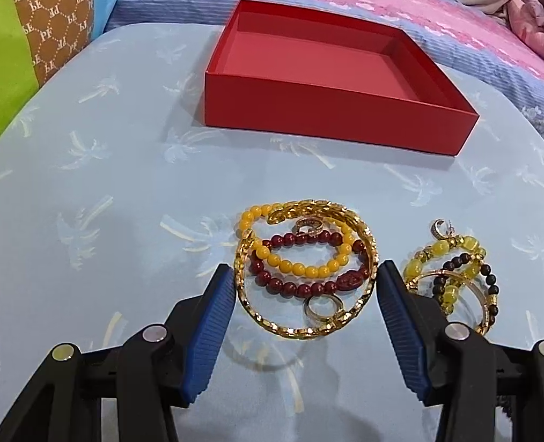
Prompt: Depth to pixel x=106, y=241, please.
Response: approximately 18.2 cm

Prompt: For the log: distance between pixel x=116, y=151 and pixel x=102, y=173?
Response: approximately 2.5 cm

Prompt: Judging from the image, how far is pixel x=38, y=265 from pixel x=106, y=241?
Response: approximately 4.9 cm

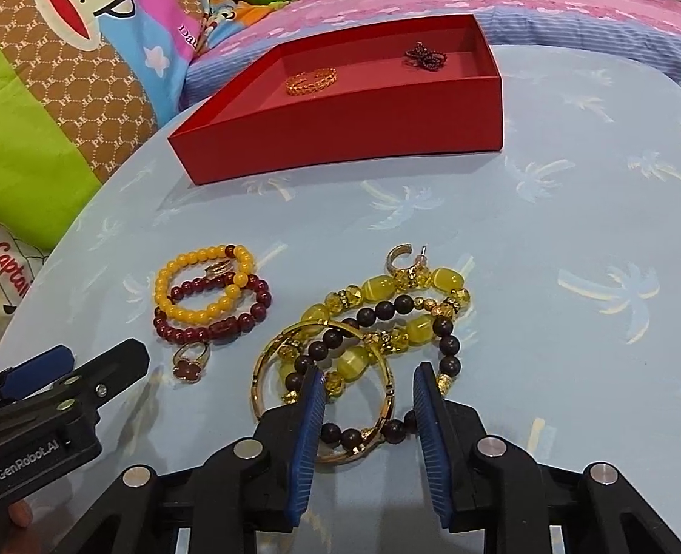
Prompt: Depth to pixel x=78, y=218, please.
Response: approximately 35.1 cm

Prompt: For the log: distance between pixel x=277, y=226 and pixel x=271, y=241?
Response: approximately 1.3 cm

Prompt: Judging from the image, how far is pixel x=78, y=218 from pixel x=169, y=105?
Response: approximately 25.2 cm

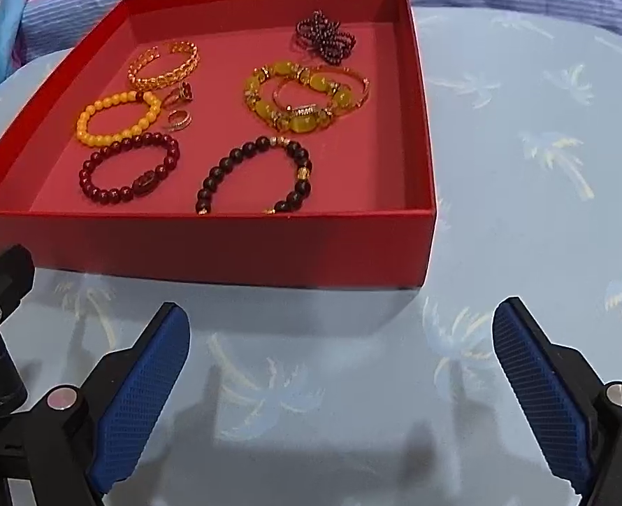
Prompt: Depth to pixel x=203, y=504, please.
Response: approximately 14.1 cm

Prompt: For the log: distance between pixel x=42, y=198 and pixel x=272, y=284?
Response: approximately 17.4 cm

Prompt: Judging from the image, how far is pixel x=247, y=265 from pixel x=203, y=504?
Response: approximately 9.7 cm

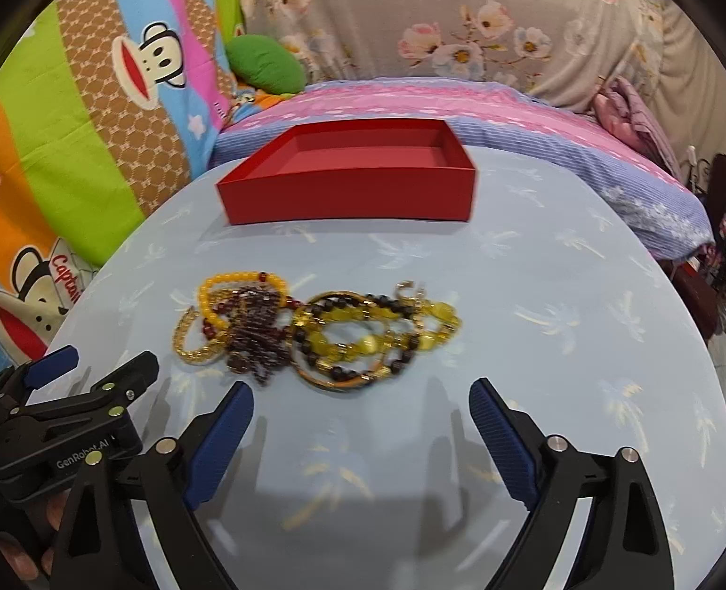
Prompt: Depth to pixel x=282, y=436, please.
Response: approximately 12.9 cm

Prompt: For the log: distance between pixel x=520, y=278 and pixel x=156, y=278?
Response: approximately 31.6 cm

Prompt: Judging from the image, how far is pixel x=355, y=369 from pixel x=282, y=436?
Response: approximately 5.3 cm

